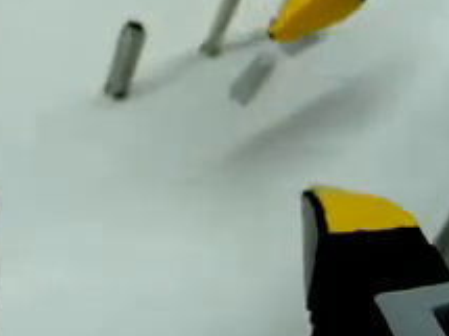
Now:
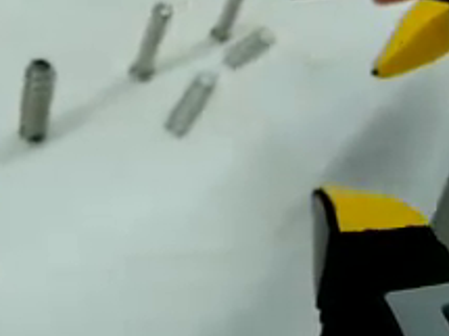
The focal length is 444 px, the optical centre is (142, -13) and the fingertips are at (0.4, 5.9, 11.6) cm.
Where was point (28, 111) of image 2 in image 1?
[117, 68]
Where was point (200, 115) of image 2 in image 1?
[260, 89]
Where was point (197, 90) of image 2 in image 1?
[256, 70]
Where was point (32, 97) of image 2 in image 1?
[122, 55]
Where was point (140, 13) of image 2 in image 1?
[209, 0]
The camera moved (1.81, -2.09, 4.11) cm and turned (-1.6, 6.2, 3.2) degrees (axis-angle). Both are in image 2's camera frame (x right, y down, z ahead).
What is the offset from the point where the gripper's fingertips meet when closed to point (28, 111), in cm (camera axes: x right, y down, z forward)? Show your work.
In image 1: (117, 68)
Lens distortion: too large to triangulate
Depth: about 21.8 cm
Right of the camera: about -5.9 cm
Down from the camera: about 6.4 cm
From the fingertips = (right, down, depth) - fingertips = (-5.9, 6.4, 21.8) - (0.4, 5.9, 11.6) = (-6.3, 0.5, 10.2) cm
Is that point where the fingertips would close? no
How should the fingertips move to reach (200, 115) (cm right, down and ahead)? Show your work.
In image 1: (260, 89)
Lens distortion: small
Without the rotation = (260, 89) rotated by (1.6, -6.2, -3.2) degrees = (214, 69)
Disparity in y = 69 - 115 = -46 px
Pixels from centre = 69 - (-13) = 82 px
Depth = (focal length * move down - pixels from centre * move ahead) / disparity = (444 * (-2.09) - 82 * 4.11) / (-46) = (-927.96 - 337.02) / (-46) = -1264.98 / (-46) = 27.5 cm
Right of the camera: about 3.7 cm
Down from the camera: about 8.2 cm
From the fingertips = (right, down, depth) - fingertips = (3.7, 8.2, 27.5) - (0.4, 5.9, 11.6) = (3.3, 2.3, 15.9) cm
Is that point where the fingertips would close? no
